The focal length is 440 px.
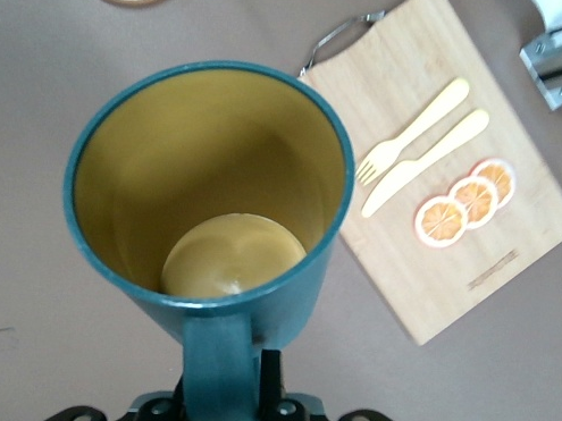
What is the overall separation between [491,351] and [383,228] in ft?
0.70

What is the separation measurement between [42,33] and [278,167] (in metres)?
0.40

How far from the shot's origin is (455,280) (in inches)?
20.23

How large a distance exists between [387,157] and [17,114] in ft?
1.29

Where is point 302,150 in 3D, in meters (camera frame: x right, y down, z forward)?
(0.007, -0.021, 0.156)

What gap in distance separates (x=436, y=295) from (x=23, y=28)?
531mm

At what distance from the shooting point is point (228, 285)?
200 mm

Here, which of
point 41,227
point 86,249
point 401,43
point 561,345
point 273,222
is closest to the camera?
point 86,249

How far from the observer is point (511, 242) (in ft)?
1.71

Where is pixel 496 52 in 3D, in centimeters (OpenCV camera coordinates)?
(24.6, -18.0, 51.6)

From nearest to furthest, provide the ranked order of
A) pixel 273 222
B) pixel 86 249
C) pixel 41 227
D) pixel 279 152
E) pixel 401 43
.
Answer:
pixel 86 249
pixel 279 152
pixel 273 222
pixel 41 227
pixel 401 43

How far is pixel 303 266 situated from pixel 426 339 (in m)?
0.46

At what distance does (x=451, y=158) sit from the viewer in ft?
1.64

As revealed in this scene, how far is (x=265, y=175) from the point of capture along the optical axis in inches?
7.26

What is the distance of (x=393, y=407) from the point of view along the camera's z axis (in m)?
0.53

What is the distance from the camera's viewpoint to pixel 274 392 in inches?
5.01

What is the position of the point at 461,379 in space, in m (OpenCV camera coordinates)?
(0.221, 0.207, 0.537)

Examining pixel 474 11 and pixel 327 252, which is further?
pixel 474 11

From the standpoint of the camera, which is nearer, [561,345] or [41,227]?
[41,227]

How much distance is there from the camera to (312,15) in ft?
1.59

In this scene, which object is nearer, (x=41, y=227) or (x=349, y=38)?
(x=41, y=227)

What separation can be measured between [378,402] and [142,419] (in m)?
0.47

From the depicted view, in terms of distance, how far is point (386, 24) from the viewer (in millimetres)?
482
